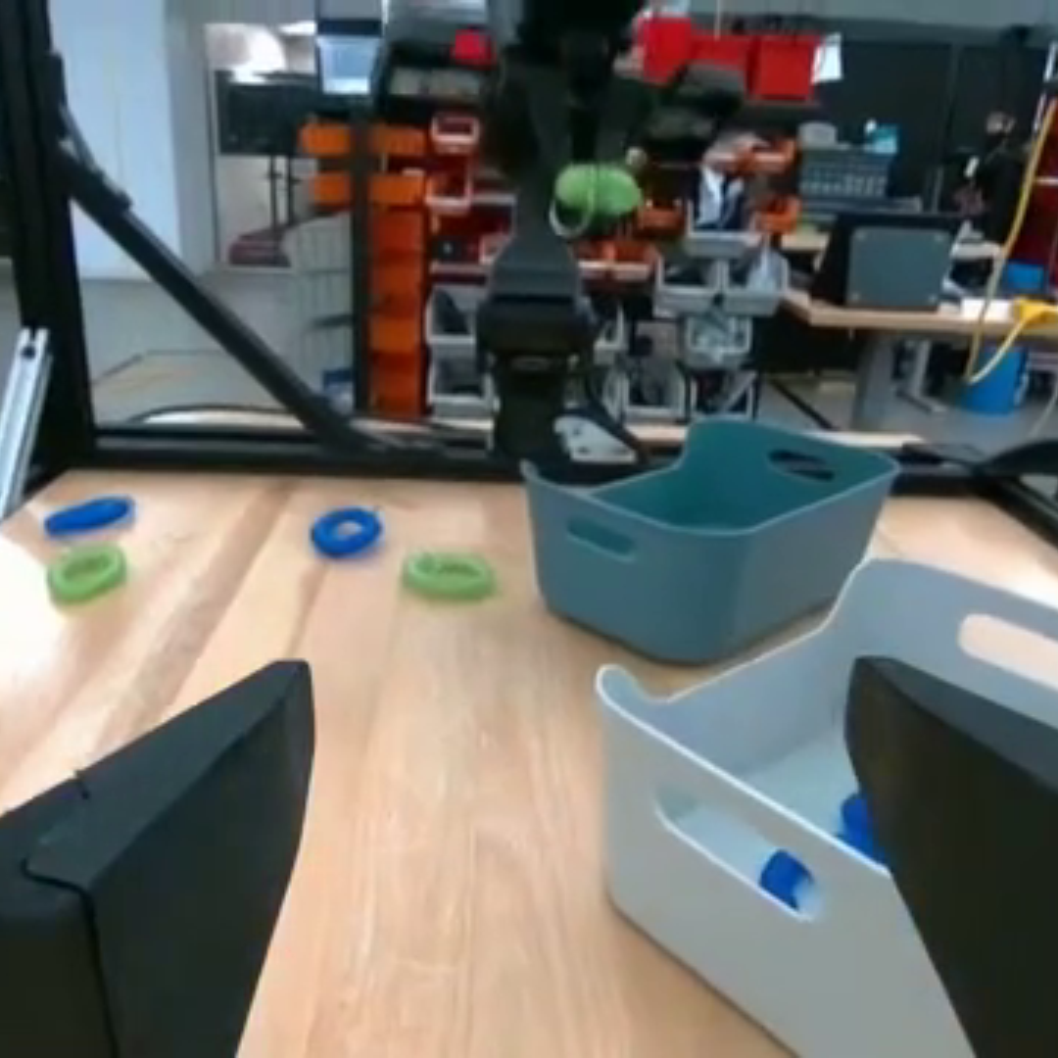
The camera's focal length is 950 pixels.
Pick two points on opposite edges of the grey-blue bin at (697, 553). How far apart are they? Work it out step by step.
True size ≈ 19.4 cm
Edges: (539, 586), (885, 492)
Size in the image = √((885 - 539)² + (586 - 492)²) = 359 px
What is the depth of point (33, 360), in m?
0.68
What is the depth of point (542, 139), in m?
0.44
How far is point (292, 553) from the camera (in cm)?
59.0
